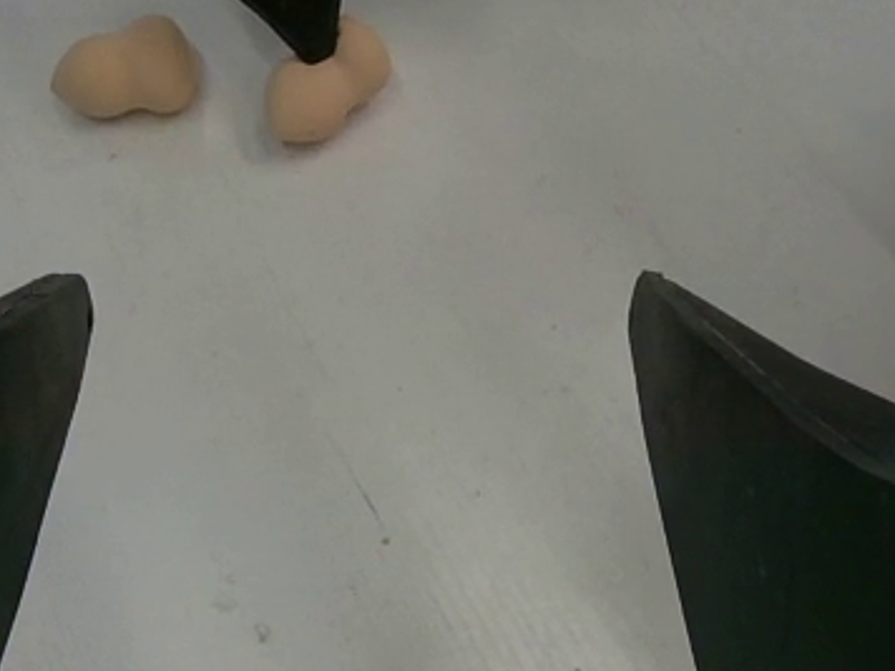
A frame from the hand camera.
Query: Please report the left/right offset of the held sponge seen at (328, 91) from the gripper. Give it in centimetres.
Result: 2.4 cm left
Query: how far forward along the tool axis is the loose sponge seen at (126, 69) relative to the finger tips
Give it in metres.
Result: 0.196 m
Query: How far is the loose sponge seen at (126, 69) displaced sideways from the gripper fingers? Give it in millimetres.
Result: 101 mm left
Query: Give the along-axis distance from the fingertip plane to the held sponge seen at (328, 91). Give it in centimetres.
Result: 19.4 cm
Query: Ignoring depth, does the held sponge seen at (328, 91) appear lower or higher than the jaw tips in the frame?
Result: higher
